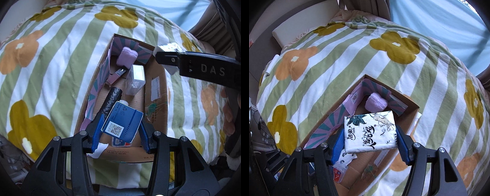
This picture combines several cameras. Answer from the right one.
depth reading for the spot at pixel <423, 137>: 25.5 centimetres
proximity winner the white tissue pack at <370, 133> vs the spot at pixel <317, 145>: the white tissue pack at <370, 133>
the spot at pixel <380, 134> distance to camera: 10.0 centimetres
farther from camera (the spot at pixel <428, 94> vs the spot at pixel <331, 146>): the spot at pixel <428, 94>
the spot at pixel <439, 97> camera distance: 28.1 centimetres
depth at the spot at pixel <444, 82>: 28.0 centimetres
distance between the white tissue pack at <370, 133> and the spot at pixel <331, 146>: 4.6 centimetres
